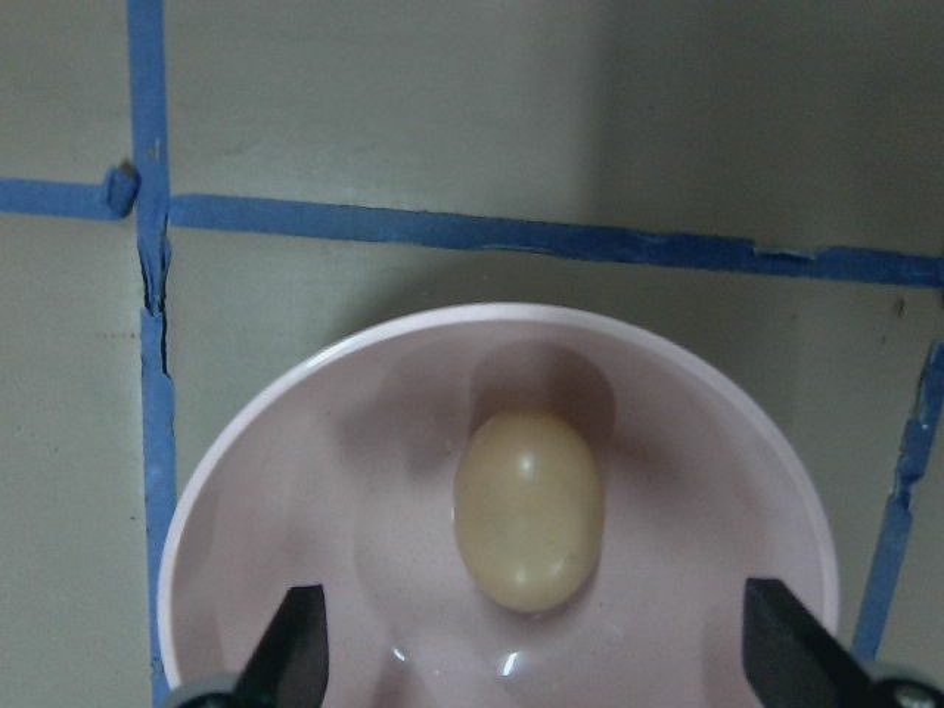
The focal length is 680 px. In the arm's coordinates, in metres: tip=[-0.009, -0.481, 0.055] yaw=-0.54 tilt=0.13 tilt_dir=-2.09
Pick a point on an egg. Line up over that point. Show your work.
Egg: at (528, 486)
Where the gripper would land: (522, 555)
Error right in the image ≈ 0.002 m
Error up in the image ≈ 0.018 m
Image right, in the arm's axes = (cos(yaw), sin(yaw)) = (cos(-0.54), sin(-0.54)) = (0.858, -0.514)
Image up, in the arm's axes = (-sin(yaw), cos(yaw)) = (0.514, 0.858)
Move = error right × image right + error up × image up = 0.002 × (0.858, -0.514) + 0.018 × (0.514, 0.858) = (0.011, 0.014) m
Goal = tip + move = (-0.009, -0.481) + (0.011, 0.014) = (0.002, -0.467) m
Length of the move = √(0.011² + 0.014²) = 0.018 m
Lined up already (within 0.02 m)? 0.018 < 0.02, so yes
